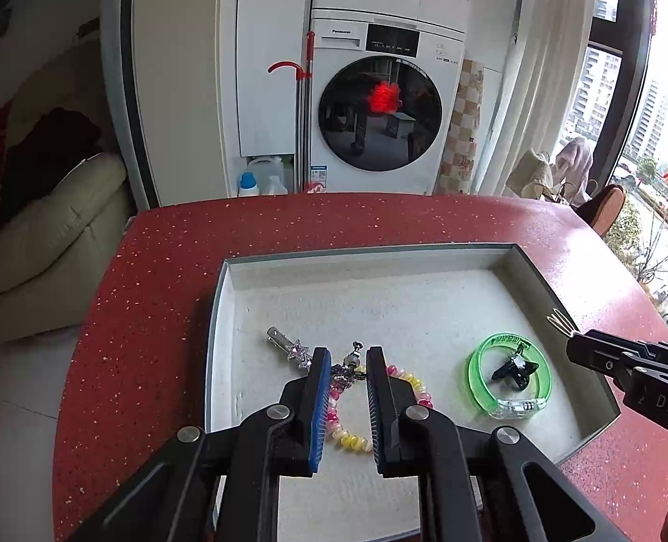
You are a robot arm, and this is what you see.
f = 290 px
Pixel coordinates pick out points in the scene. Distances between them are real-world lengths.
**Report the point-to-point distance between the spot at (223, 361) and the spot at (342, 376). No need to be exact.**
~85 mm

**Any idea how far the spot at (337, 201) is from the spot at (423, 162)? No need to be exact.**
~974 mm

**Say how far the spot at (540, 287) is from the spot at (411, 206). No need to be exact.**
~200 mm

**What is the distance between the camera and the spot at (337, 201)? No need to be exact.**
~372 mm

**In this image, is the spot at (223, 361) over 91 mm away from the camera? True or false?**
true

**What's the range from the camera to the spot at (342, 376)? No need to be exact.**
~194 mm

